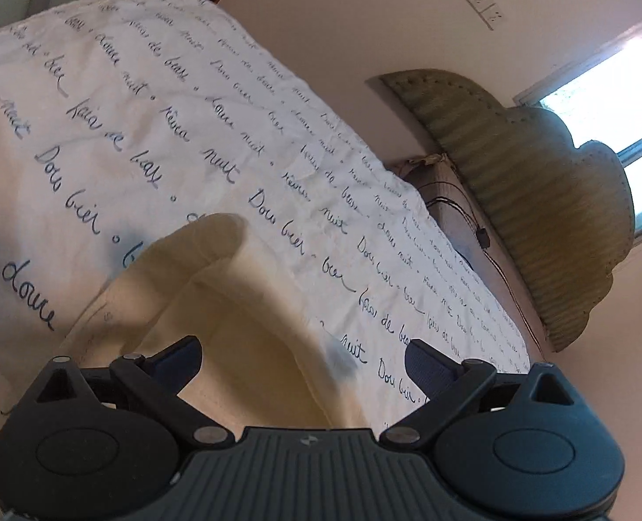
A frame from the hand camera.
[request] Give me the depth of the surface at (550, 219).
[reply] 130.4 centimetres
[request] How far is the surface at (103, 216) from me, looking through this camera?
[reply] 19.4 centimetres
[request] Find the depth of the surface at (191, 510).
[reply] 3.9 centimetres
[request] What distance is the surface at (212, 389) from the camera at?
[reply] 18.2 centimetres
[request] Estimate the distance between the camera and the surface at (364, 379).
[reply] 32.5 centimetres
[request] What's the distance from my viewpoint to the surface at (570, 167)?
[reply] 110.5 centimetres
